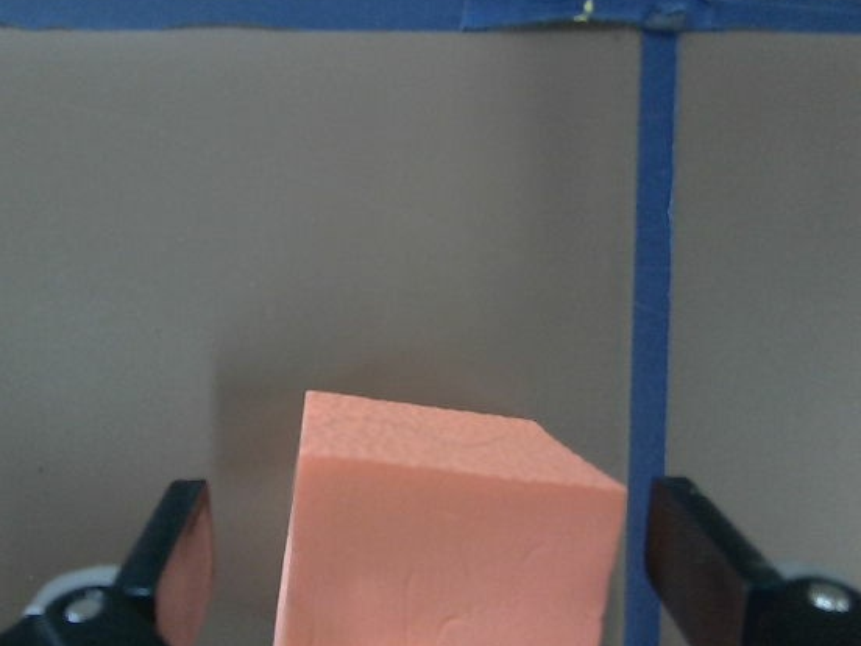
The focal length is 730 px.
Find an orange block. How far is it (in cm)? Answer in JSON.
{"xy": [453, 543], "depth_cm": 12.7}
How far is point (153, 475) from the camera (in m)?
0.183
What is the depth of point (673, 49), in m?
0.183
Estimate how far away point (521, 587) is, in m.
0.128
